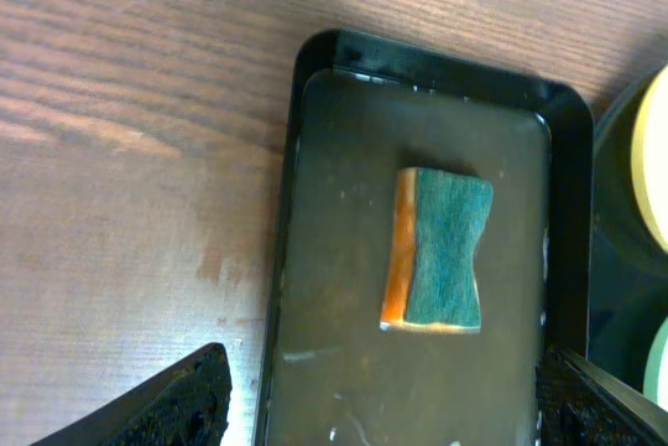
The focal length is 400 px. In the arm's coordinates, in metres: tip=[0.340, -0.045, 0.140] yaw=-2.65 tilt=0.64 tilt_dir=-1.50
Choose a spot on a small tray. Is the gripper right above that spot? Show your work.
Small tray: pixel (296, 248)
Spot straight below the gripper: (310, 311)
Offset right in the image ≈ -0.009 m
Offset up in the image ≈ 0.036 m
Image right, in the arm's axes = (cos(yaw), sin(yaw)) = (cos(-2.65), sin(-2.65)) = (-0.882, -0.472)
Image up, in the arm's axes = (-sin(yaw), cos(yaw)) = (0.472, -0.882)
Move = offset right × image right + offset up × image up = -0.009 × (-0.882, -0.472) + 0.036 × (0.472, -0.882) = (0.025, -0.028) m
New position = tip + move = (0.340, -0.045) + (0.025, -0.028) = (0.365, -0.073) m
Length of the move = √(0.025² + (-0.028)²) = 0.038 m
Lined up (within 0.02 m)? 0.038 ≥ 0.02, so no
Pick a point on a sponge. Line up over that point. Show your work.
Sponge: pixel (443, 252)
Spot straight below the gripper: (310, 311)
Offset right in the image ≈ 0.070 m
Offset up in the image ≈ 0.035 m
Image right, in the arm's axes = (cos(yaw), sin(yaw)) = (cos(-2.65), sin(-2.65)) = (-0.882, -0.472)
Image up, in the arm's axes = (-sin(yaw), cos(yaw)) = (0.472, -0.882)
Move = offset right × image right + offset up × image up = 0.070 × (-0.882, -0.472) + 0.035 × (0.472, -0.882) = (-0.045, -0.064) m
New position = tip + move = (0.340, -0.045) + (-0.045, -0.064) = (0.295, -0.109) m
Length of the move = √((-0.045)² + (-0.064)²) = 0.078 m
Lined up before moving (within 0.02 m)? 0.078 ≥ 0.02, so no
